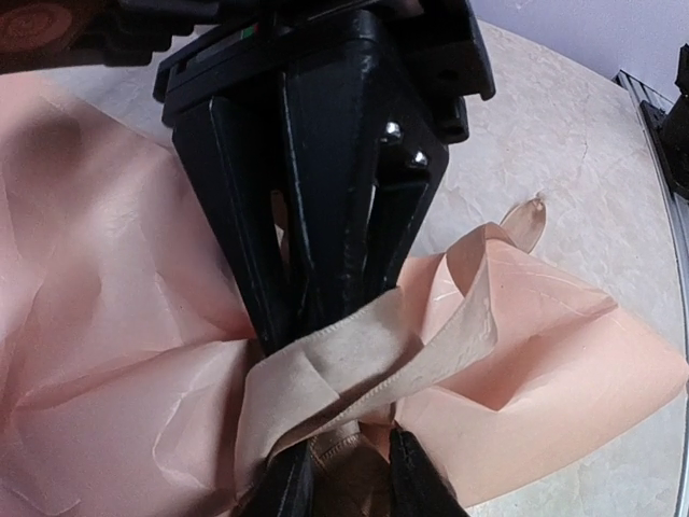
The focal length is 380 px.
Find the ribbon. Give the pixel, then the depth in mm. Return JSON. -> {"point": [345, 361], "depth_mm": 84}
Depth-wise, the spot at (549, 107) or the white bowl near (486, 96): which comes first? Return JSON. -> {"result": null}
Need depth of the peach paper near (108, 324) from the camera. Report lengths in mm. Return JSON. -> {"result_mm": 103}
